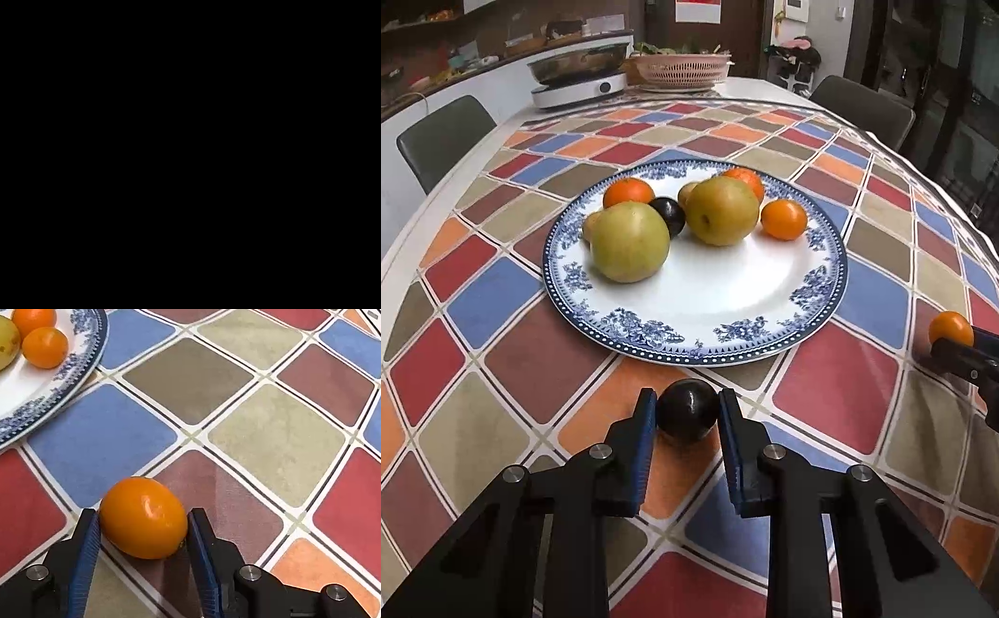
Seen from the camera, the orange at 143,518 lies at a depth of 0.11m.
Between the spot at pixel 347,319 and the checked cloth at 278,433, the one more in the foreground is the checked cloth at 278,433.
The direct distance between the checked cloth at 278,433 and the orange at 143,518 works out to 0.10m.
